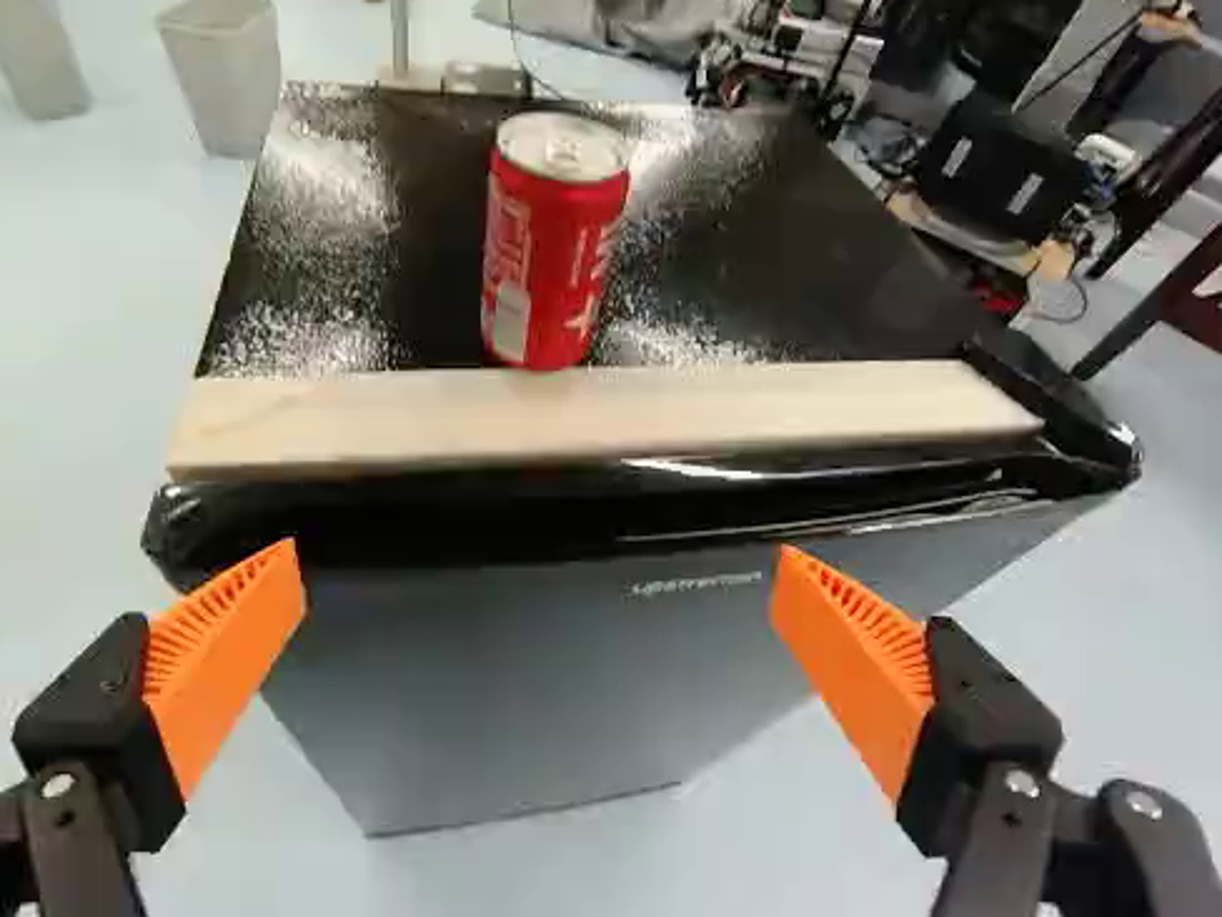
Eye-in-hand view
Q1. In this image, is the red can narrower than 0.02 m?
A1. no

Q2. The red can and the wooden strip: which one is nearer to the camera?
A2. red can

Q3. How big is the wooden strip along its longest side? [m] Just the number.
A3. 0.422

